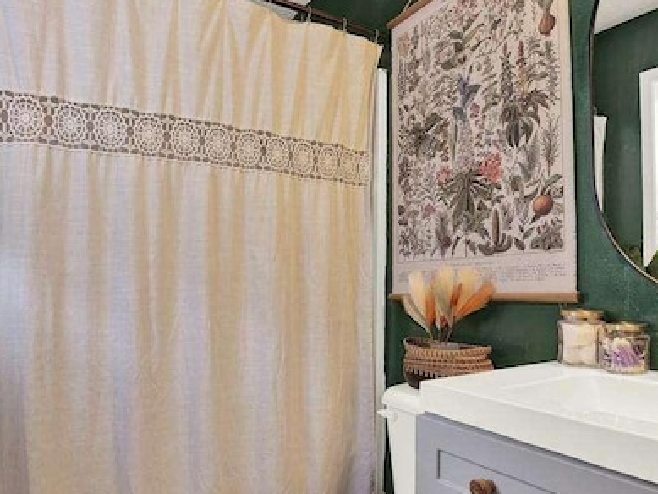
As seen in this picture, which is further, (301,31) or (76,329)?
(301,31)

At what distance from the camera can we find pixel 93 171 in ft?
5.22

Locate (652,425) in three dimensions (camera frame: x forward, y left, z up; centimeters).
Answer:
(64, -45, -25)

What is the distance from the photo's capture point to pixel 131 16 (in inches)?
65.3

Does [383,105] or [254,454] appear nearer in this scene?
[254,454]

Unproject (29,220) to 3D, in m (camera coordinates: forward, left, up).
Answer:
(1.52, 0.80, 0.06)

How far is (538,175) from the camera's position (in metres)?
1.35

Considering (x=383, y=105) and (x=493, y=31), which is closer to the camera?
(x=493, y=31)

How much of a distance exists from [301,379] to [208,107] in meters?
0.96

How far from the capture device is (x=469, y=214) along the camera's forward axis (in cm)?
157

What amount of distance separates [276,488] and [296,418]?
0.24 metres

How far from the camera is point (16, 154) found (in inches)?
59.5

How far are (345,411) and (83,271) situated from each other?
0.98m

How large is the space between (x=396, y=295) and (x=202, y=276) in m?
0.70

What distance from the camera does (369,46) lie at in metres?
1.97

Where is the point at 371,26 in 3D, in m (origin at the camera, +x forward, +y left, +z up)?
(2.14, -0.19, 0.90)

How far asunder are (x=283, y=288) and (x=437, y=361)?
0.63 metres

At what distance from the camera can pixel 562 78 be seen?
1.29 m

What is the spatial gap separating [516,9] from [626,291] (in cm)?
87

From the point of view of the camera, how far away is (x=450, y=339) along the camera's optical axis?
65.1 inches

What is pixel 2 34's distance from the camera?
152cm
